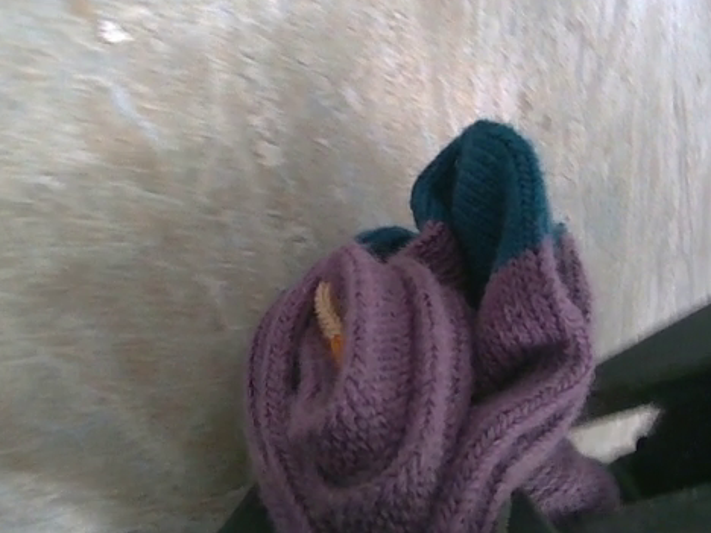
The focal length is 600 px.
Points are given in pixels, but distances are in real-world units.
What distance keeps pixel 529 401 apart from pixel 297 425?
0.092 feet

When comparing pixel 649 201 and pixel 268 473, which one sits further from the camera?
pixel 649 201

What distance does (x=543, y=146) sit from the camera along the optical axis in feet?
0.562

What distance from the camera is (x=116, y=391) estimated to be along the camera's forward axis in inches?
3.26

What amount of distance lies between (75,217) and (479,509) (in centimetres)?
6.2

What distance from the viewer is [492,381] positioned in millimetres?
74

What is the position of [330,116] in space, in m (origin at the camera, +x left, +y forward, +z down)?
(0.005, 0.111, -0.028)

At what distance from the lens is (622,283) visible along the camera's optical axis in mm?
217

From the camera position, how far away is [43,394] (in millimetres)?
76

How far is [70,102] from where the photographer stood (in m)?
0.078

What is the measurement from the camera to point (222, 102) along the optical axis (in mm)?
94

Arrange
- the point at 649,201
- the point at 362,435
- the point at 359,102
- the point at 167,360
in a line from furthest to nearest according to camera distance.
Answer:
the point at 649,201, the point at 359,102, the point at 167,360, the point at 362,435

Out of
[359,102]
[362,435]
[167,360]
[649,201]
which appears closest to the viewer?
[362,435]

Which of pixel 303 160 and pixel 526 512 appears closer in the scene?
pixel 526 512

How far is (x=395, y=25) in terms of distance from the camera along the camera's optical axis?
124 millimetres

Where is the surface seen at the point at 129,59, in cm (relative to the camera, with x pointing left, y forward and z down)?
(3.1, 8.3, -2.9)

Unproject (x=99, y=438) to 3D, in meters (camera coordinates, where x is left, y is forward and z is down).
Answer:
(0.034, 0.081, 0.023)

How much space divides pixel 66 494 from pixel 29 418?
0.012 m

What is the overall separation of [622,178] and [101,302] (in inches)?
7.60

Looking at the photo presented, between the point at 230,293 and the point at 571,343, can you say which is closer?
the point at 571,343

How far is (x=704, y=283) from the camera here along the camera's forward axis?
302mm

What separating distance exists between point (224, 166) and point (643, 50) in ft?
0.677
